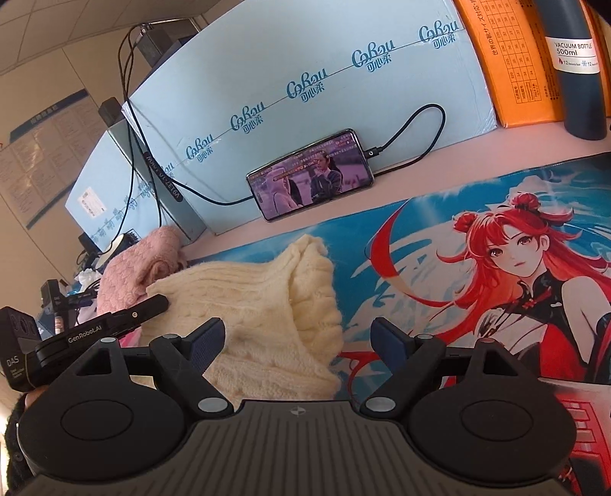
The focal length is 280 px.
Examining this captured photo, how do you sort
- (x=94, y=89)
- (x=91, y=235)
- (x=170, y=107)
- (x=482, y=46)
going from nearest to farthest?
1. (x=482, y=46)
2. (x=170, y=107)
3. (x=91, y=235)
4. (x=94, y=89)

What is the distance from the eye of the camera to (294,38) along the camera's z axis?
25.5cm

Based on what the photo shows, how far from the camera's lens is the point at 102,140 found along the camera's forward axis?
15.82 inches

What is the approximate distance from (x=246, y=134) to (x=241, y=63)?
96 millimetres

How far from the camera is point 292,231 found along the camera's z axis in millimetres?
338

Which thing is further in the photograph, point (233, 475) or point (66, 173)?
point (66, 173)

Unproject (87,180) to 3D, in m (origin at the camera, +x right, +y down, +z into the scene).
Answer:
(-0.475, -0.168, 0.506)

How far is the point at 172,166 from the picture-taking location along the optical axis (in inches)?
15.47

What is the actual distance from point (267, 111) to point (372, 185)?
15.9 centimetres

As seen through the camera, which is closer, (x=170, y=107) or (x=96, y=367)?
(x=96, y=367)

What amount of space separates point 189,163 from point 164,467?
1.351ft

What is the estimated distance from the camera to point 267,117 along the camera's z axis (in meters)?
0.33

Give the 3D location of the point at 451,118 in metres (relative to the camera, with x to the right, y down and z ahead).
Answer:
(0.190, -0.164, 0.280)

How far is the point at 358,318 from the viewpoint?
0.19 meters

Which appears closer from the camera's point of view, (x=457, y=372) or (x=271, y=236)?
(x=457, y=372)

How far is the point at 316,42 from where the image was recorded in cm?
25.5

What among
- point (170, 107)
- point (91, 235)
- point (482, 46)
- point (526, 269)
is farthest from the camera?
point (91, 235)

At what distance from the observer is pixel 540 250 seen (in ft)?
0.45

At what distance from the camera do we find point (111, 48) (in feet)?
6.28

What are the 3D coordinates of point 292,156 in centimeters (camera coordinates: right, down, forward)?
(-0.4, -12.2, 34.4)

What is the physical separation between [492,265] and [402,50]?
250mm

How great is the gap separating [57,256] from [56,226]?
231 millimetres

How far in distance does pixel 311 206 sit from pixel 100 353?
31.8cm
